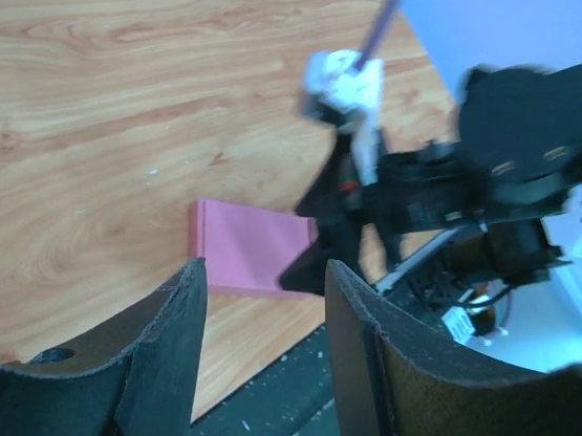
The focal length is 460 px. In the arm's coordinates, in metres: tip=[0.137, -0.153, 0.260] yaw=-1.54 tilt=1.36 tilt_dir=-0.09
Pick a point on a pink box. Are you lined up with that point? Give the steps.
Pink box: at (250, 239)
Where the gripper would land if lowered vertically: (97, 353)
Gap right in the picture ≈ 0.119 m
Gap up in the picture ≈ 0.112 m
Picture right, in the arm's axes = (cos(yaw), sin(yaw)) = (cos(-1.54), sin(-1.54)) = (0.031, -1.000)
Picture up, in the arm's axes = (-sin(yaw), cos(yaw)) = (1.000, 0.031)
Move = gap right × picture right + gap up × picture up = 0.119 × (0.031, -1.000) + 0.112 × (1.000, 0.031) = (0.116, -0.116) m
Target = tip + move = (0.137, -0.153) + (0.116, -0.116) = (0.253, -0.269) m
Distance to move = √(0.116² + (-0.116)²) = 0.164 m
Lined up (within 0.02 m)? 0.164 ≥ 0.02, so no
